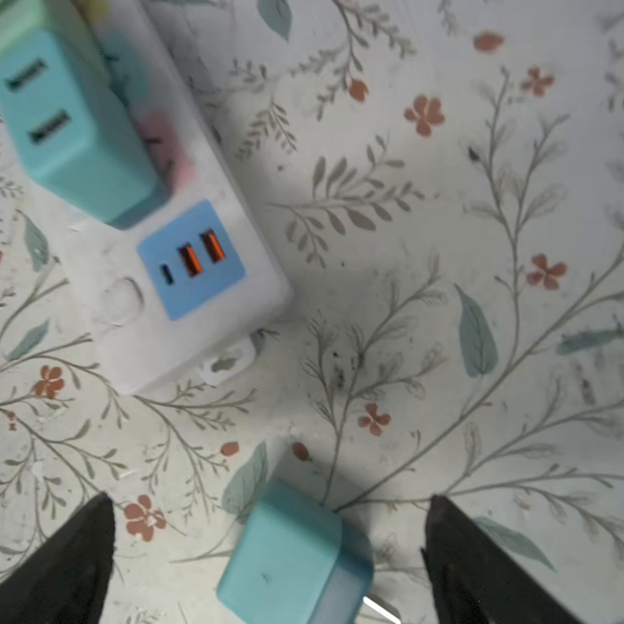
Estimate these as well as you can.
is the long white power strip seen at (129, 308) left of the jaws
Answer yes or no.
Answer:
yes
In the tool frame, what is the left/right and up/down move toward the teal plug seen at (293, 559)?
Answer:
It's 0.9 cm to the right and 4.1 cm down in the gripper's frame.
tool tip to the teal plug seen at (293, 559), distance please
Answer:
My estimate: 4.4 cm.
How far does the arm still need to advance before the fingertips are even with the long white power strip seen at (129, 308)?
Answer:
6.4 cm along the approach axis.
